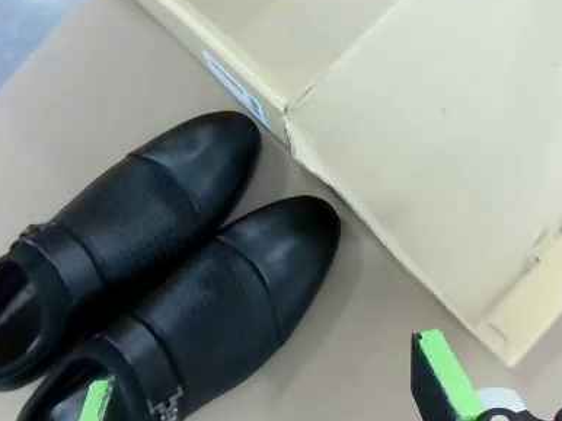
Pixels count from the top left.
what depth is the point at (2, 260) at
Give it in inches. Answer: Estimated at 11.9 in.
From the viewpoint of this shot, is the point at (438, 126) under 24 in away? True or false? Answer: True.
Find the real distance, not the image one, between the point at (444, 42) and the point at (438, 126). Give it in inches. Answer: ~1.8 in
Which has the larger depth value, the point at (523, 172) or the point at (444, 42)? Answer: the point at (523, 172)
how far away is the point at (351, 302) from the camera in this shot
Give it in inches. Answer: Close to 14.5 in.
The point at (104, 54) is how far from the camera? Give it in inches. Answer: 15.8 in from the camera.
